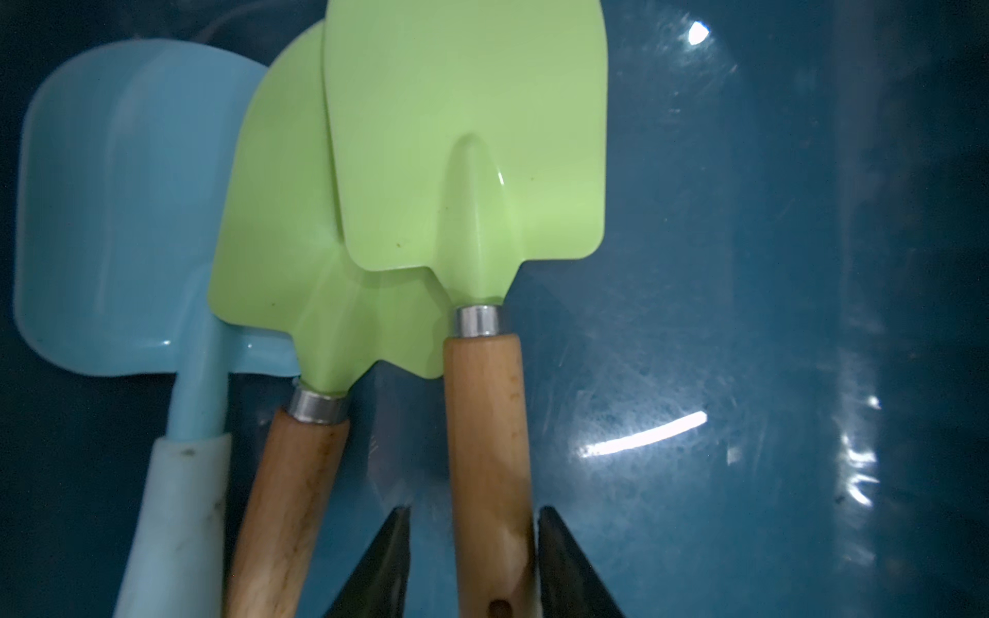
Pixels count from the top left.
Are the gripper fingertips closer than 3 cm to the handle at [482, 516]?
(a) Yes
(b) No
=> a
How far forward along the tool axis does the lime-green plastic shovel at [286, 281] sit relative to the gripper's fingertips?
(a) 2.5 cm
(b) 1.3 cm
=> a
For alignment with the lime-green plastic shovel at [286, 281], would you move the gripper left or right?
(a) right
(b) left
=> b
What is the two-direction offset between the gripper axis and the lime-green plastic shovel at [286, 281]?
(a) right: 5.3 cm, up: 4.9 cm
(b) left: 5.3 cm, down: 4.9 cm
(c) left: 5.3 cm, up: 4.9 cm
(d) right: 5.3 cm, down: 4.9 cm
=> c
